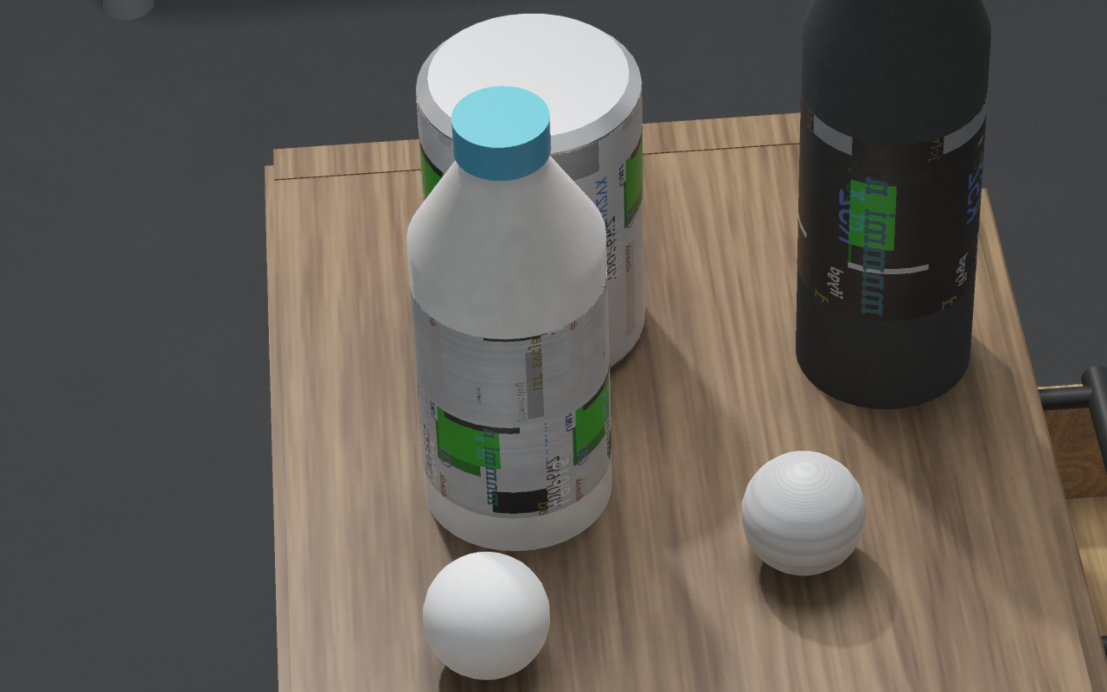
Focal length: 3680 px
real distance the bottle at column 510, row 334 to the point at column 863, row 228: 5.2 in.
the bottle at column 510, row 334 camera range: 44.6 in.
true distance the point at column 604, row 369 to the ball at column 803, row 513: 3.1 in.
the ball at column 803, row 513 distance from lens: 45.6 in.
measured distance the point at column 929, row 92 to the point at column 712, row 464: 6.0 in.
camera range to the point at column 474, row 119: 43.9 in.
distance camera to the point at column 712, row 464: 48.2 in.
